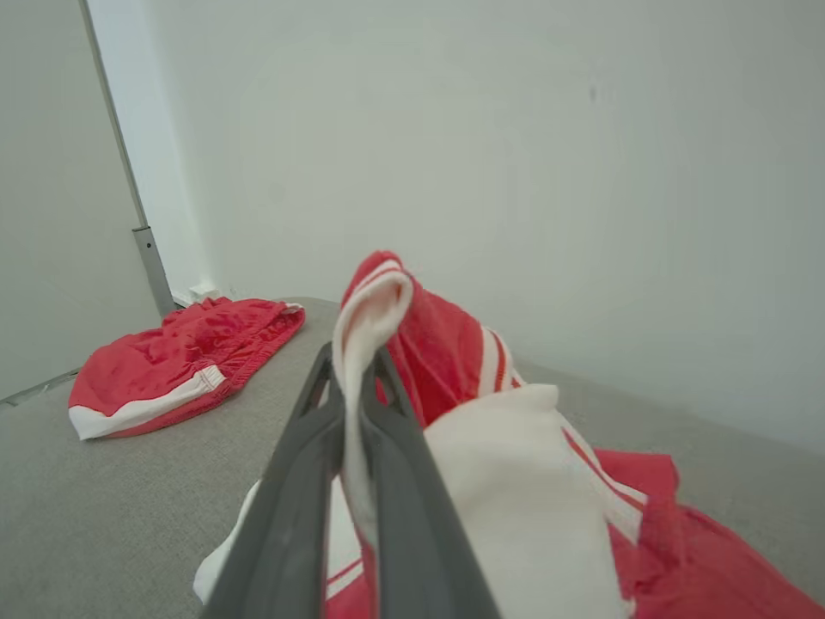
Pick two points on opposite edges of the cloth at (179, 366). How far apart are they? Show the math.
Real span ≈ 25.5 cm
Edge pixels: (71, 420), (300, 307)
Apparent span = √((300 − 71)² + (420 − 307)²) = 255 px
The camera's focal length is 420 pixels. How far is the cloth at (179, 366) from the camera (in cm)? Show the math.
Depth = focal length × real span ÷ apparent span = 420 × 25.5 ÷ 255 = 42.0 cm
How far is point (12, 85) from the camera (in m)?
0.827
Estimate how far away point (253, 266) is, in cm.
99.4
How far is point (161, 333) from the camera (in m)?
0.498
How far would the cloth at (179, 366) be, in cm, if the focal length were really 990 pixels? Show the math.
Depth = focal length × real span ÷ apparent span = 990 × 25.5 ÷ 255 = 99.0 cm
